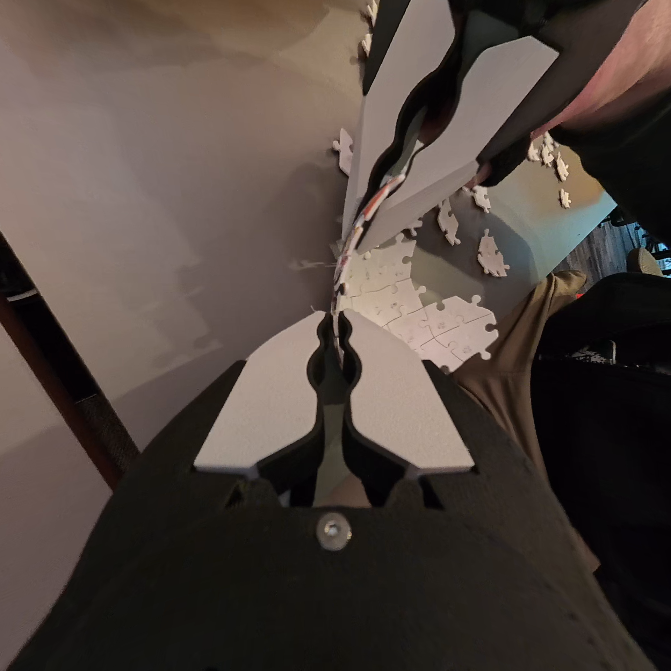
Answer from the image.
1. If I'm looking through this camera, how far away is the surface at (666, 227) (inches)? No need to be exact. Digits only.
9
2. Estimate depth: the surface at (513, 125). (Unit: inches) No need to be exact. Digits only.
4
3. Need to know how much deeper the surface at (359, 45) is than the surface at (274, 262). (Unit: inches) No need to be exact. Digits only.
2
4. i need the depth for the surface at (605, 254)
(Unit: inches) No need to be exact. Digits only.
125
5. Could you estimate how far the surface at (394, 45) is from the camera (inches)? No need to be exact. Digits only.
5
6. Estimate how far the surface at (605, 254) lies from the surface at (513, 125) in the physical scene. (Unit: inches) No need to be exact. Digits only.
171
